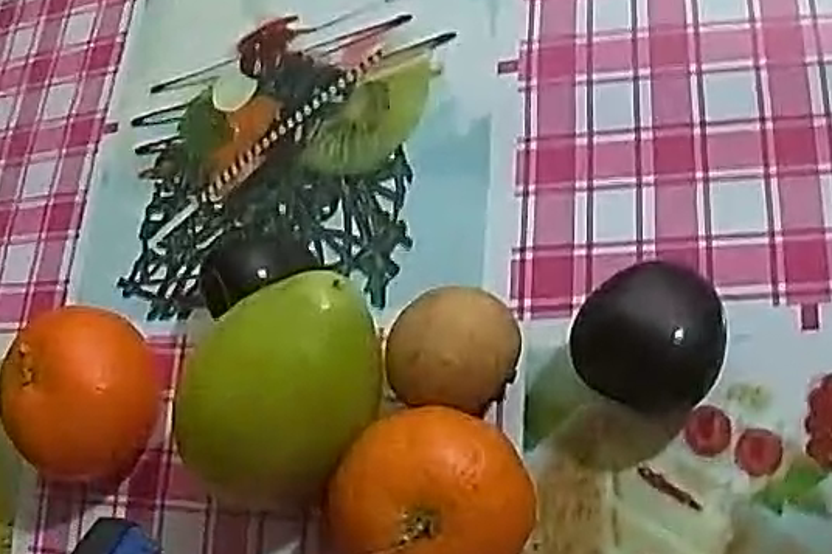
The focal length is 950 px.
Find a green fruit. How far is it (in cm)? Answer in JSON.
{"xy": [280, 385], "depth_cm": 16.7}
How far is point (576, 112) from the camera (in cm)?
21.5
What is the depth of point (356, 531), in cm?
16.2
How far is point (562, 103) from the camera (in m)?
0.216
